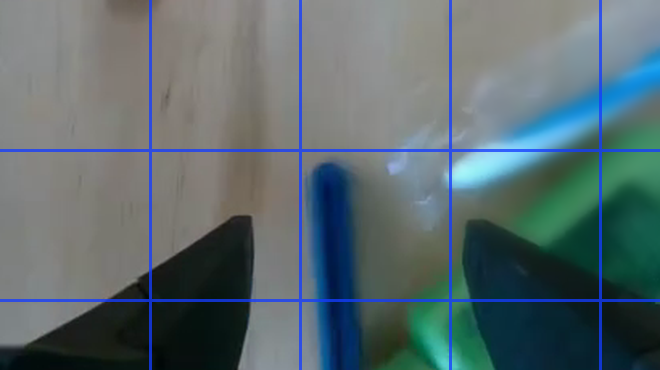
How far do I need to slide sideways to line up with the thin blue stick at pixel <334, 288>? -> 0.4 cm left.
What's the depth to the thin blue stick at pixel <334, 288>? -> 12.9 cm.
